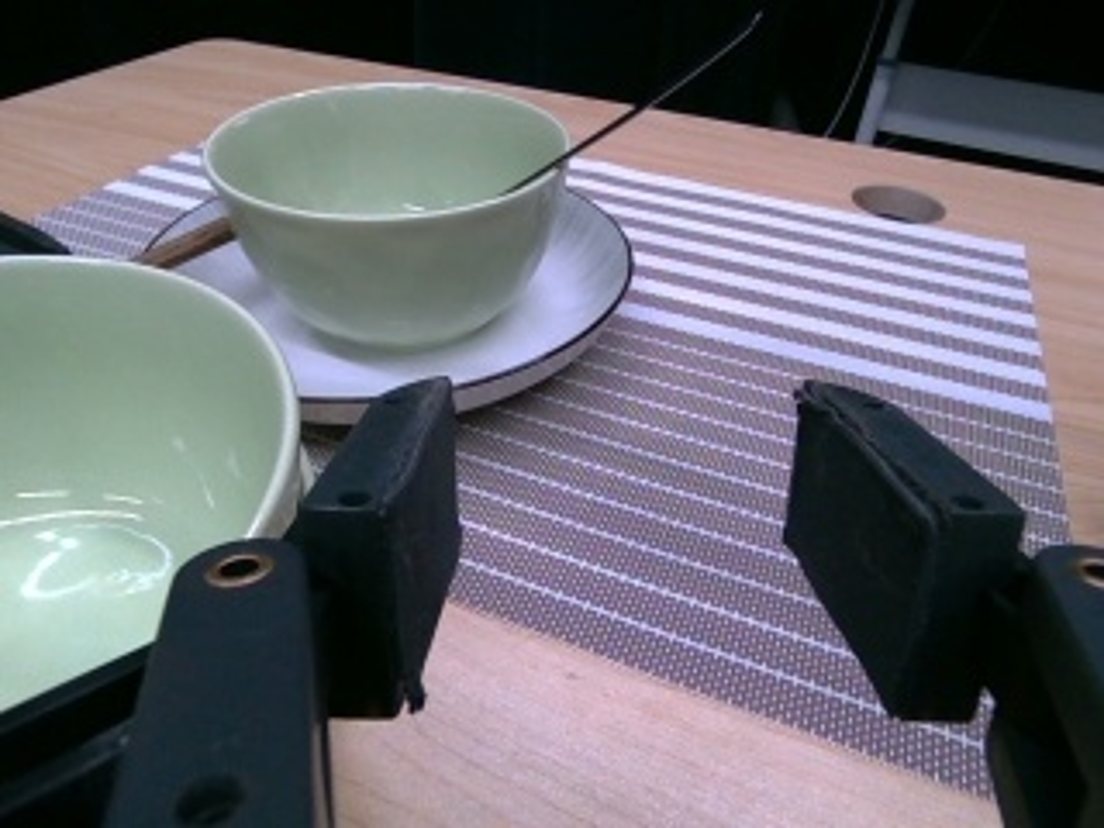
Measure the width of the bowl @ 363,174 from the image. 97 millimetres, roughly.
